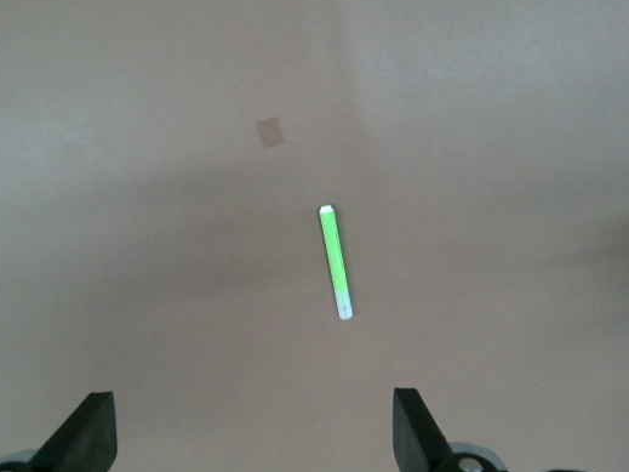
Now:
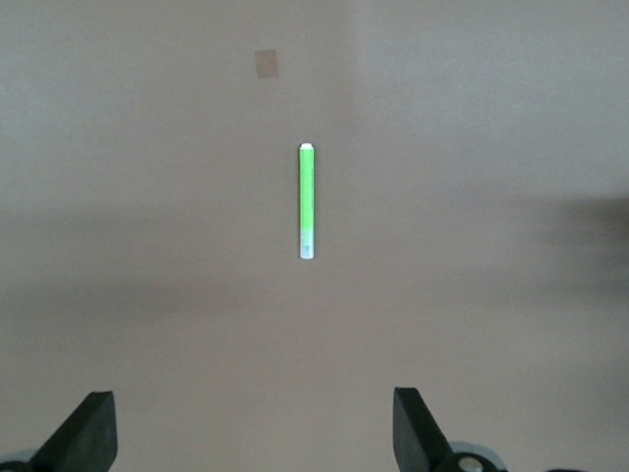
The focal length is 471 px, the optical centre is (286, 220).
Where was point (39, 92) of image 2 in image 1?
[62, 201]
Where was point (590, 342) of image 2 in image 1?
out of view
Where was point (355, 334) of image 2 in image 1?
[410, 383]
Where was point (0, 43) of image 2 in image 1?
[20, 162]
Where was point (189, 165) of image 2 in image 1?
[213, 245]
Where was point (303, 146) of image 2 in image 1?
[322, 208]
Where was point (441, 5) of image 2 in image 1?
[446, 34]
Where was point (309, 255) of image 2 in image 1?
[348, 314]
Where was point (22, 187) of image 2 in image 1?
[66, 289]
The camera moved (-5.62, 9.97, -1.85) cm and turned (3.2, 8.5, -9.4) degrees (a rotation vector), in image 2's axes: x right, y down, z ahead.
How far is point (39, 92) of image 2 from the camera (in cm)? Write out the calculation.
Same point in image 1: (62, 201)
Lens distortion: small
Without the rotation = (62, 201) rotated by (-3.2, -8.5, 9.4) degrees = (-25, 181)
Shift in y = 181 − 92 = 89 px
Pixels from centre = 181 − 220 = -39 px
Depth = (focal length × move down − pixels from centre × move ahead) ÷ shift = (471 × 9.97 − (-39) × (-1.85)) ÷ 89 = (4695.87 − 72.15) ÷ 89 = 4623.72 ÷ 89 = 52.0 cm
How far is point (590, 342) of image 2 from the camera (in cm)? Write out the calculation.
Same point in image 1: out of view, so can't triangulate
Depth ≈ 58.5 cm
